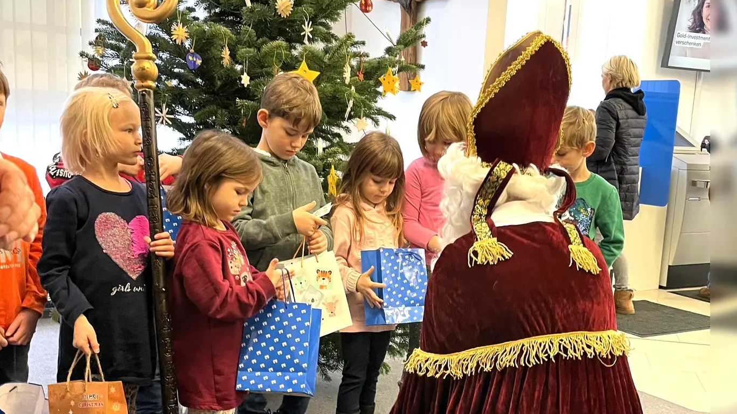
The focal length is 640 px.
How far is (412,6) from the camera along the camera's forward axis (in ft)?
16.5

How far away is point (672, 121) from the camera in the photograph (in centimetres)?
488

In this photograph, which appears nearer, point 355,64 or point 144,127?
point 144,127

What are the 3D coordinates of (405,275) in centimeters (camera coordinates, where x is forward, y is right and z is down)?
(203, 12, 22)

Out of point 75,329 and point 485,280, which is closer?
point 485,280

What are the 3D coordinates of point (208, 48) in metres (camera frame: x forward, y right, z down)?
(2.23, -0.56, -0.56)

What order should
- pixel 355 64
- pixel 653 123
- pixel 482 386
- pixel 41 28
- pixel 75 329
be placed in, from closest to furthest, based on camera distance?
1. pixel 482 386
2. pixel 75 329
3. pixel 355 64
4. pixel 41 28
5. pixel 653 123

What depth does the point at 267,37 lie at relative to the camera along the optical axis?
237 cm

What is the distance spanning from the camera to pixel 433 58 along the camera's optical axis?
16.4 ft

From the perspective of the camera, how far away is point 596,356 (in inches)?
47.5

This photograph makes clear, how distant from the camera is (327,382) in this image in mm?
2874

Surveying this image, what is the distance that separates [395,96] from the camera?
17.9 feet

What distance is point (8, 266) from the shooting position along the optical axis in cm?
167

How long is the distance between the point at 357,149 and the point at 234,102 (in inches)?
22.3

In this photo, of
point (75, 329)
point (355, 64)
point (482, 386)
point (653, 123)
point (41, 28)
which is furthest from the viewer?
point (653, 123)

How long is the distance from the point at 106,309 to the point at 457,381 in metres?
0.86

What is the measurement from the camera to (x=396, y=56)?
2562mm

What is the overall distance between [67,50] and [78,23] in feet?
0.61

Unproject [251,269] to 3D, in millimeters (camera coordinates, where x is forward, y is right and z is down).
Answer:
(1791, -331, 177)

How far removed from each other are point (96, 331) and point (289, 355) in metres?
0.49

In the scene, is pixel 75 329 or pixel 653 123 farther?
pixel 653 123

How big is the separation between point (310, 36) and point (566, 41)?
310 centimetres

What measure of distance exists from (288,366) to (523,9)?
12.2 ft
